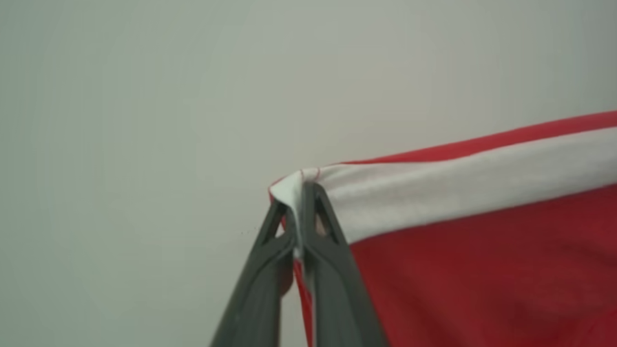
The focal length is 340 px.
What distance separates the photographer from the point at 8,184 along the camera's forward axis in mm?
243

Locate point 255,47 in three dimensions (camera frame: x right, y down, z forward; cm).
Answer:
(-4.8, -11.3, 30.2)

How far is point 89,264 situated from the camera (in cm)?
26.9

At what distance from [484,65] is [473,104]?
49 mm

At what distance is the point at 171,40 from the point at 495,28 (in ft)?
1.249

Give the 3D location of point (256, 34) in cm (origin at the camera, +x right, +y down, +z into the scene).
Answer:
(-4.7, -12.5, 30.2)

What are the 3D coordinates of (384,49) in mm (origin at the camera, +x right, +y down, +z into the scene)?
(88, -143, 394)

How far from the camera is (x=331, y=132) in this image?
344mm

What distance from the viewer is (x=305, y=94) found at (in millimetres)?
331

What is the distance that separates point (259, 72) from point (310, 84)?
0.057 meters

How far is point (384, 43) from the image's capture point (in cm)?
39.3

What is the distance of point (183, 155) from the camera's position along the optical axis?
0.944ft

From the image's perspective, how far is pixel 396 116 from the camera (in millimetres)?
400

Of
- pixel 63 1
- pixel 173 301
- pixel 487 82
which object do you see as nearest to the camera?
pixel 63 1

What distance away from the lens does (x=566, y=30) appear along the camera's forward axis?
448 mm

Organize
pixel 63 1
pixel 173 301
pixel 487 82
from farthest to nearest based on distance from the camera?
pixel 487 82, pixel 173 301, pixel 63 1

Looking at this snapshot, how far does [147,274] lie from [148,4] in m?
0.228

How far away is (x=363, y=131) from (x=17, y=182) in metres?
0.316

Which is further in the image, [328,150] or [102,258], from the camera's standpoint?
[328,150]

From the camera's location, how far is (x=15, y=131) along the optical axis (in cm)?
24.2

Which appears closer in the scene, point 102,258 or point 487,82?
point 102,258

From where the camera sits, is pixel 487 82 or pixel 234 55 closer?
pixel 234 55

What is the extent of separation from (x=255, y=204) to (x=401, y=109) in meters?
0.211
